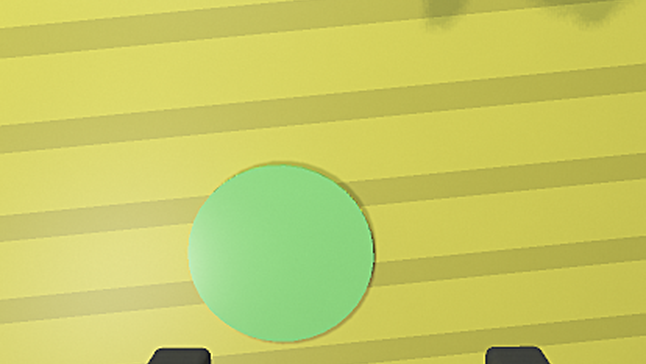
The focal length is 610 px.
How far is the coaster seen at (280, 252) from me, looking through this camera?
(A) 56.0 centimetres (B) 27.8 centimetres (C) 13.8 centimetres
B
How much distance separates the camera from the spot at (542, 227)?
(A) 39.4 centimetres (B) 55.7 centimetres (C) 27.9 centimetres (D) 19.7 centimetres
C
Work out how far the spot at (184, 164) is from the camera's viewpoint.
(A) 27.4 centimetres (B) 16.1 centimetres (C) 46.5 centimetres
A
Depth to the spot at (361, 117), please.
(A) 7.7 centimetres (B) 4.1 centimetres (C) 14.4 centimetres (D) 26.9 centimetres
D
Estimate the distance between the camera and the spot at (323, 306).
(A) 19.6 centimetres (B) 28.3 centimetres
B
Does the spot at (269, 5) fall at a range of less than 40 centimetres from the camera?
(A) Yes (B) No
A
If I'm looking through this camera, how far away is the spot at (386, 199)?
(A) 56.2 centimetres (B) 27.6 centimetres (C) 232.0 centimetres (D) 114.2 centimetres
B
